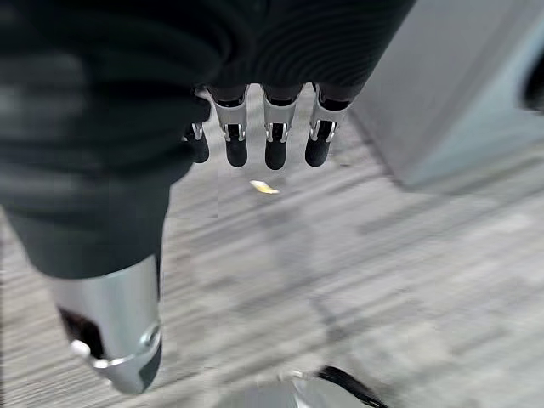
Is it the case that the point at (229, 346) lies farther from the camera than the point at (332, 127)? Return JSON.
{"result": true}
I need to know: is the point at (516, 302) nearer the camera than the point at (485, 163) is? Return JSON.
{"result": true}
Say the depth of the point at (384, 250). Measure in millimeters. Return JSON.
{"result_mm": 638}
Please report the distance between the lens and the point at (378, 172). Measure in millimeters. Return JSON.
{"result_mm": 709}
